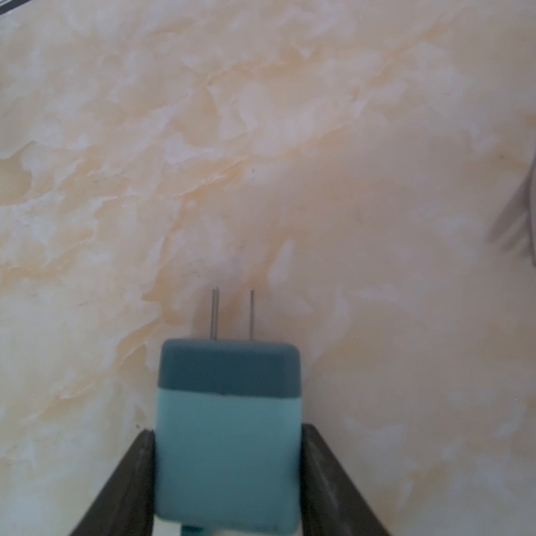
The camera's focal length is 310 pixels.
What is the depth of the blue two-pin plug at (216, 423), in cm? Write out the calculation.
Actual size ≈ 3.9 cm
Opposite edges: (156, 423), (300, 425)
Size in the image = √((300 − 156)² + (425 − 423)²) = 144 px
Depth = focal length × actual size ÷ size in the image = 310 × 3.9 ÷ 144 = 8.4 cm
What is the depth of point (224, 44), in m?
0.14
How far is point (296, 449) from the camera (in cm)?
8.2
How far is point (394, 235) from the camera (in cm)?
11.2
